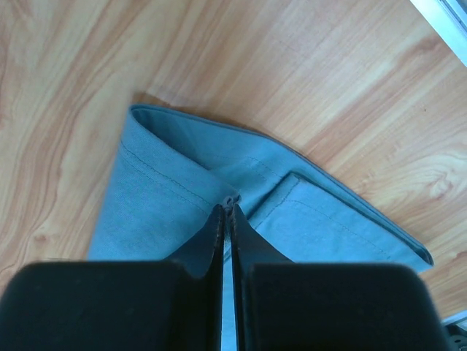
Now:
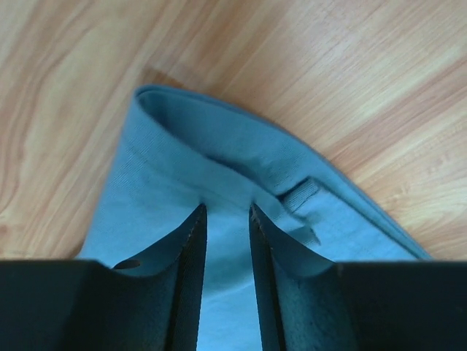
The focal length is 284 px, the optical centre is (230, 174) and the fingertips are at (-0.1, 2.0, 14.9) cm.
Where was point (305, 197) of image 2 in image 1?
[289, 189]
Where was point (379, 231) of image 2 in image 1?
[354, 211]
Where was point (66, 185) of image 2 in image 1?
[95, 195]
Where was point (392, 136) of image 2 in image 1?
[351, 132]
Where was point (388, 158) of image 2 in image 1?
[352, 150]
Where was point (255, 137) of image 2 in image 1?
[243, 144]
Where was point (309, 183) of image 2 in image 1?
[291, 176]
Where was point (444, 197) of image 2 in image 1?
[404, 178]
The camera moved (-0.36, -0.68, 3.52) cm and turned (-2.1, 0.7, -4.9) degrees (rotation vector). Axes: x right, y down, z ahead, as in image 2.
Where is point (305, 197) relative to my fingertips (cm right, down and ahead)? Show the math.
Same point in image 1: (289, 189)
Lens distortion: small
With the camera's turn undone = (289, 189) rotated by (2.1, -0.7, 4.9) degrees = (284, 183)
Shift in x = 284 - 305 = -21 px
Pixels from centre = 284 - 230 = 54 px
Depth = (focal length * move right - pixels from centre * move ahead) / shift = (284 * (-0.36) - 54 * 3.52) / (-21) = (-102.24 - 190.08) / (-21) = -292.32 / (-21) = 13.9 cm
Right of the camera = (x - centre x) * depth / focal length = (305 - 230) * 13.9 / 284 = 3.7 cm
Down from the camera = (y - centre y) * depth / focal length = (197 - 174) * 13.9 / 284 = 1.1 cm
Offset = (right, down, depth) - fingertips = (3.7, 1.1, 13.9) - (-0.1, 2.0, 14.9) = (3.8, -0.9, -1.0) cm
Between the fingers? maybe
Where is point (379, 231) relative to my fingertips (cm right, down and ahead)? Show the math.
Same point in image 1: (354, 211)
Lens distortion: small
With the camera's turn undone = (354, 211) rotated by (2.1, -0.7, 4.9) degrees = (346, 210)
Shift in x = 346 - 379 = -33 px
Pixels from centre = 346 - 230 = 116 px
Depth = (focal length * move right - pixels from centre * move ahead) / shift = (284 * (-0.36) - 116 * 3.52) / (-33) = (-102.24 - 408.32) / (-33) = -510.56 / (-33) = 15.5 cm
Right of the camera = (x - centre x) * depth / focal length = (379 - 230) * 15.5 / 284 = 8.1 cm
Down from the camera = (y - centre y) * depth / focal length = (231 - 174) * 15.5 / 284 = 3.1 cm
Offset = (right, down, depth) - fingertips = (8.1, 3.1, 15.5) - (-0.1, 2.0, 14.9) = (8.2, 1.1, 0.6) cm
Between the fingers? no
